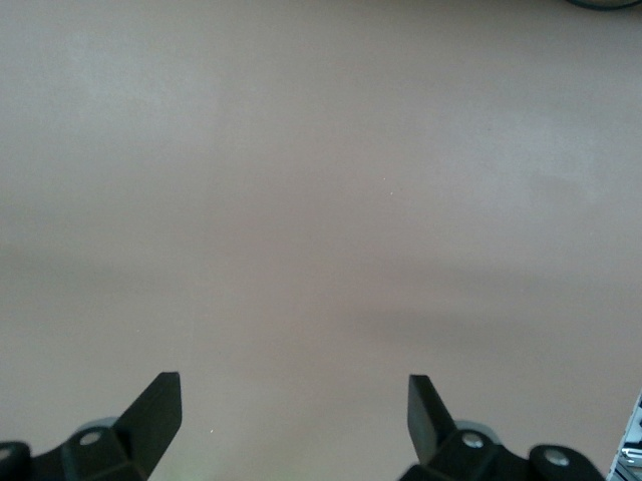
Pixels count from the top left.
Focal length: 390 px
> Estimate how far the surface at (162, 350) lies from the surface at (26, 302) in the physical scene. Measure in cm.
around 21 centimetres
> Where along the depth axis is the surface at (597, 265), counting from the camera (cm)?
around 60 centimetres
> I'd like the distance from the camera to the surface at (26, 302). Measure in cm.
around 57 centimetres
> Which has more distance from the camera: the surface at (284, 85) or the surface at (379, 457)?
the surface at (379, 457)
